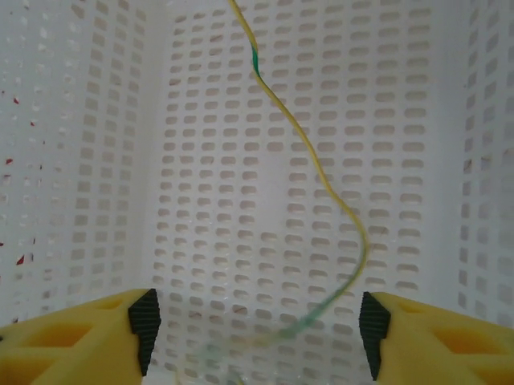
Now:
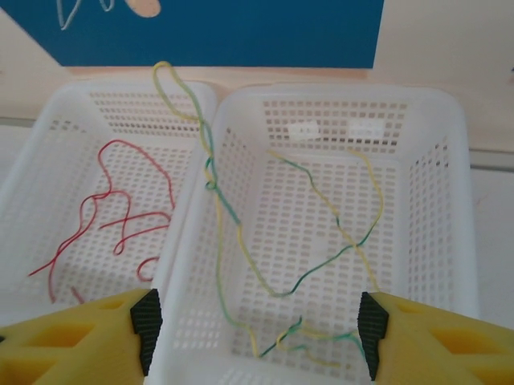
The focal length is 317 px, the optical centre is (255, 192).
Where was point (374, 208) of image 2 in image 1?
[384, 77]
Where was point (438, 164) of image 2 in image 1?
out of view
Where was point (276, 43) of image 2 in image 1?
out of view
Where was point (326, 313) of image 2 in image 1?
[291, 299]
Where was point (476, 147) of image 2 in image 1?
out of view
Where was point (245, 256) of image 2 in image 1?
[150, 204]
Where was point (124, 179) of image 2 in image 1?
out of view
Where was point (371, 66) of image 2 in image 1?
out of view
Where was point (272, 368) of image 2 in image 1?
out of view
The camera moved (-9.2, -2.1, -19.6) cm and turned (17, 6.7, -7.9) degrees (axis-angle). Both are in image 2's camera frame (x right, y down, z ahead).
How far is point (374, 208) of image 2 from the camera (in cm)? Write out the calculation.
Same point in image 1: (384, 77)
Lens distortion: small
Corrected for the turn = (384, 77) rotated by (-17, -6.7, 7.9) degrees = (344, 192)
Disparity in x = 344 - 374 = -30 px
Pixels from centre = 344 - 255 = 89 px
Depth = (focal length * move right - pixels from centre * move ahead) / disparity = (317 * (-9.2) - 89 * (-19.6)) / (-30) = (-2916.4 - (-1744.4)) / (-30) = -1172 / (-30) = 39.1 cm
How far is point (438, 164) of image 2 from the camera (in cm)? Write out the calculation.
Same point in image 1: out of view, so can't triangulate
Depth by eye ≈ 32.1 cm
